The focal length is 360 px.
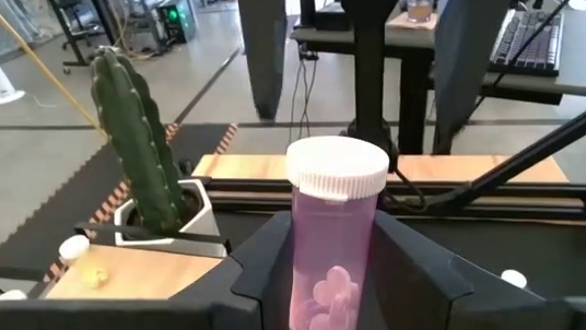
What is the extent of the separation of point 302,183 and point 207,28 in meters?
5.403

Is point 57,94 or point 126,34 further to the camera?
point 126,34

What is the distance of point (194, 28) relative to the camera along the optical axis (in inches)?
191.00

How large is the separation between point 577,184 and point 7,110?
14.509 feet

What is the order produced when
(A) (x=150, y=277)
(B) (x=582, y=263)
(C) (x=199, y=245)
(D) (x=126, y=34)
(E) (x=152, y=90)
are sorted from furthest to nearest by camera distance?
1. (D) (x=126, y=34)
2. (E) (x=152, y=90)
3. (B) (x=582, y=263)
4. (C) (x=199, y=245)
5. (A) (x=150, y=277)

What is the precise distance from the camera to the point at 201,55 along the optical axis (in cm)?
415.3

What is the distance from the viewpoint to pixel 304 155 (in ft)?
0.300

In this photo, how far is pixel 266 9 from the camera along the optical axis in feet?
0.330

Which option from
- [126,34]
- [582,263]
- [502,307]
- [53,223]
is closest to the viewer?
[502,307]

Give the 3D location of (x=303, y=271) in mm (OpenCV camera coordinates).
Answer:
(3, 30, 98)

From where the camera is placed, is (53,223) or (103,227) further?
(53,223)

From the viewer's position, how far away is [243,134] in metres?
2.652

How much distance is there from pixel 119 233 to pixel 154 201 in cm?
6.6

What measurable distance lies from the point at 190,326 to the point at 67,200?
260.8cm

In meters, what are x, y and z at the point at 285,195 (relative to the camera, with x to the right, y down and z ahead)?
(-0.014, 0.058, 0.684)

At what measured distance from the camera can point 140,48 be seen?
14.378 ft

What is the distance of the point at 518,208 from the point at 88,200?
2.309 metres

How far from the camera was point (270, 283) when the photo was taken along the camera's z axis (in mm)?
69

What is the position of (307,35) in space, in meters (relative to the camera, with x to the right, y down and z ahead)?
(0.044, -0.391, 1.071)

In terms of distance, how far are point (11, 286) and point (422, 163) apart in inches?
79.63

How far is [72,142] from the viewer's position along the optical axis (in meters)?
2.827

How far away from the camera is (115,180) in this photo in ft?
7.634

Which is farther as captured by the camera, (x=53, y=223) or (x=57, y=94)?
(x=57, y=94)
